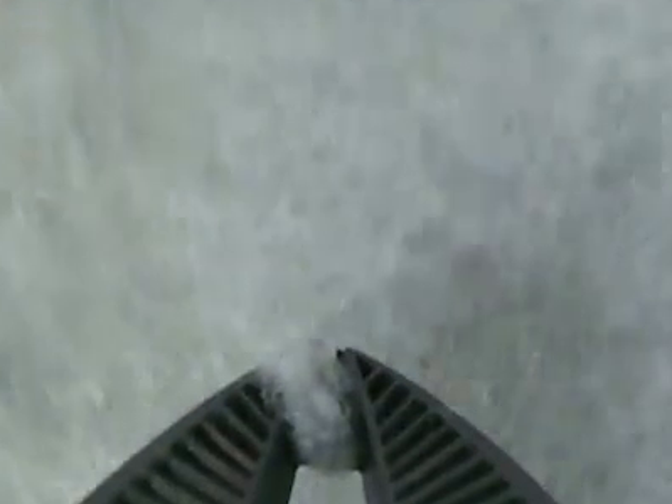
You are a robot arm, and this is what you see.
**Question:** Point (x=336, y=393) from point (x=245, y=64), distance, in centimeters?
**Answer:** 16.5

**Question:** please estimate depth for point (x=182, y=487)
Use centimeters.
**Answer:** 10.0

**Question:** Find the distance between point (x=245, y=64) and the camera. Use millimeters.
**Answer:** 258

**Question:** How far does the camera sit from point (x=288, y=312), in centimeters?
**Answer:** 22.6

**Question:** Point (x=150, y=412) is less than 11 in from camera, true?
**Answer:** yes

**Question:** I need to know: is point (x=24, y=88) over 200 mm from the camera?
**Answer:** yes

